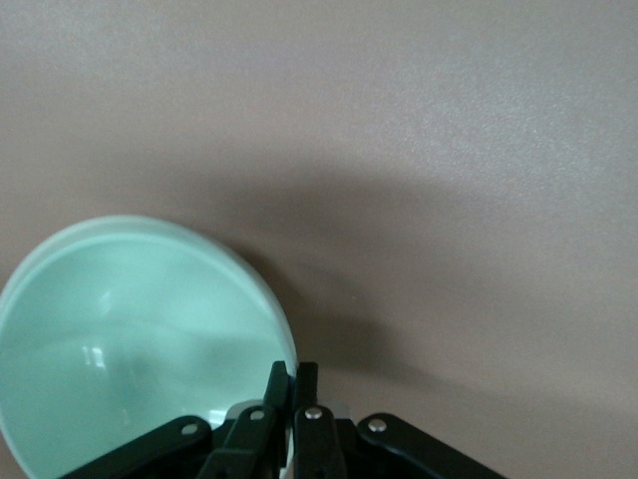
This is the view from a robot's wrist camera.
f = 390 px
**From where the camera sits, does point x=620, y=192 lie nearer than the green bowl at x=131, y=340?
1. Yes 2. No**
1.

